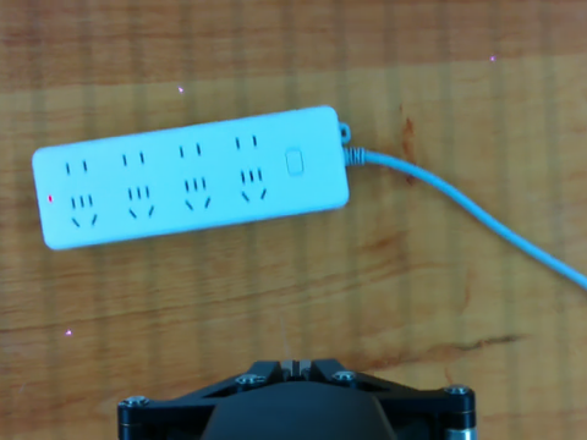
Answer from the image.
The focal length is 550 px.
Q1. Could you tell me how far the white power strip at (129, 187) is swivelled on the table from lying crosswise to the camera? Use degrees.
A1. 9

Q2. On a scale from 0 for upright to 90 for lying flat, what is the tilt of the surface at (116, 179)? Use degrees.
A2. 90

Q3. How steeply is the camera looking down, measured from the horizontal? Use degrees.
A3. 88

